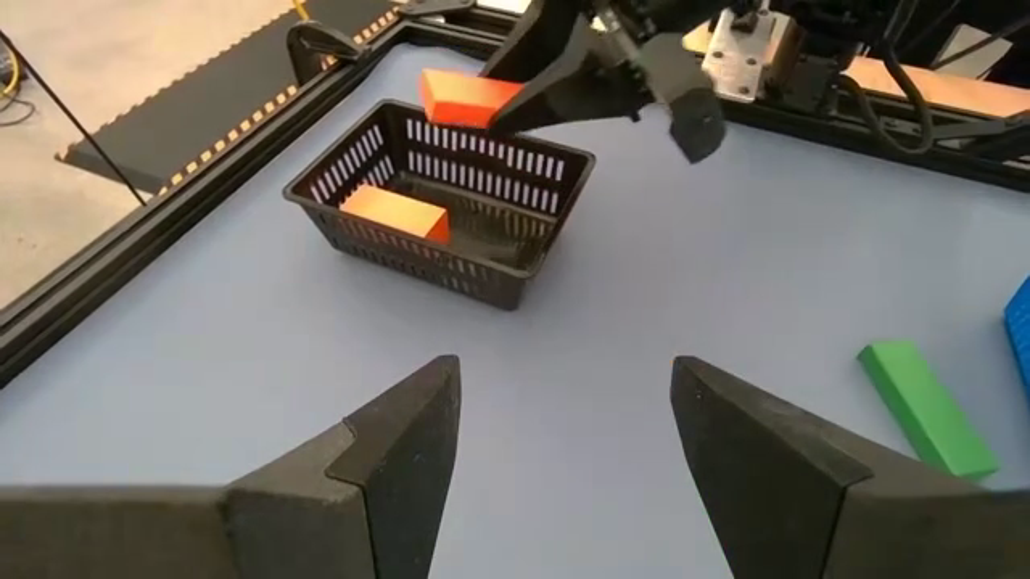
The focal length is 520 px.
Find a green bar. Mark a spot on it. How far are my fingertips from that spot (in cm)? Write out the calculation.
Where the fingertips would meet: at (568, 385), depth ≈ 11.0 cm
Green bar: at (922, 410), depth ≈ 26.5 cm
Forward = object depth - fingertip depth = 26.5 - 11.0 = 15.5 cm
Right of the fingertips ≈ 19.7 cm
Down from the fingertips ≈ 4.1 cm
Straight-line distance = sqrt(forward^2 + right^2 + down^2) = sqrt(15.5^2 + 19.7^2 + 4.1^2) = 25.4 cm
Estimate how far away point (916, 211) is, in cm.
38.4
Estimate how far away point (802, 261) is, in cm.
34.9
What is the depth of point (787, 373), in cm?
29.4
